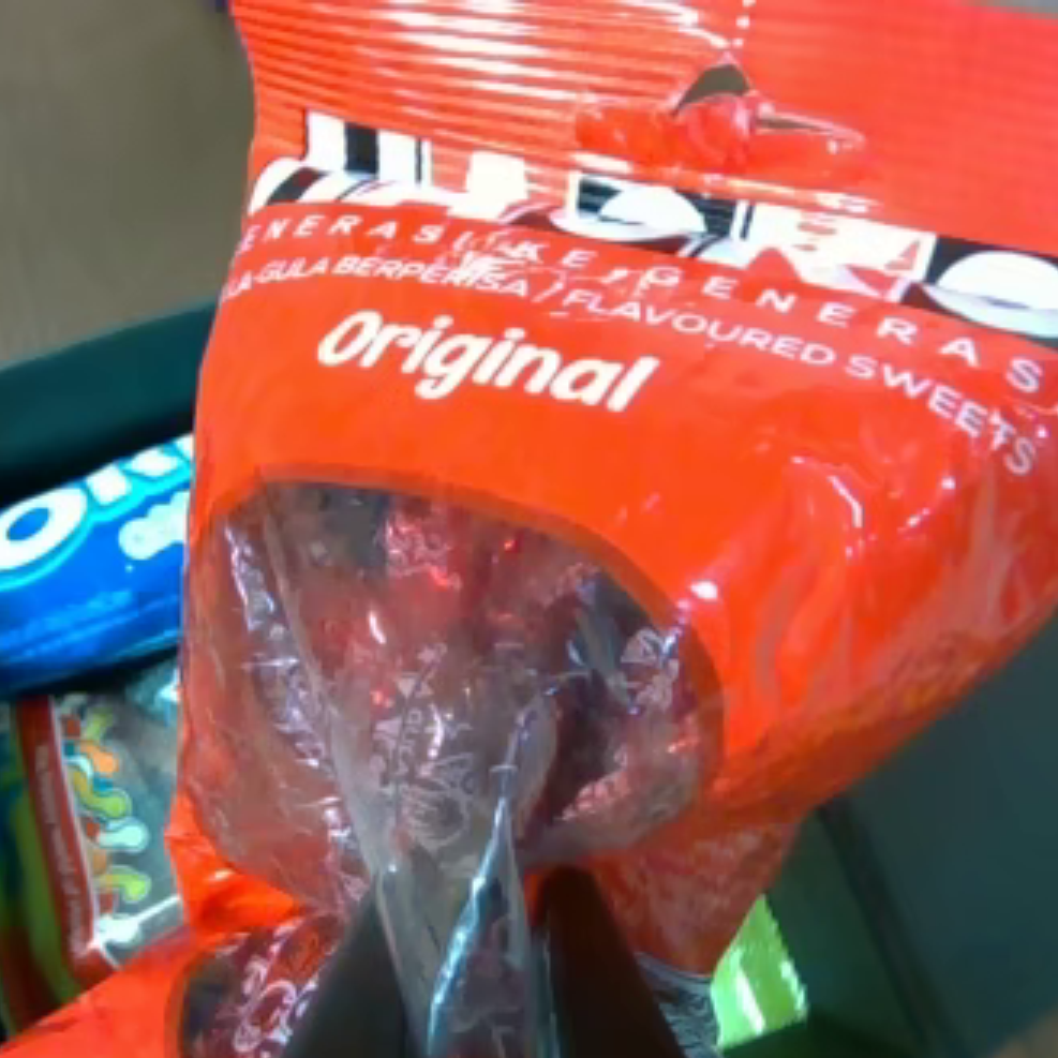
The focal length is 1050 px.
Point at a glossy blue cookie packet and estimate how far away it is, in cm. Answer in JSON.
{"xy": [56, 596], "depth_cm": 24.6}
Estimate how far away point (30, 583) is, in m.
0.246
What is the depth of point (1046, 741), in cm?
22.7
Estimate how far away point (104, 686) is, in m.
0.268
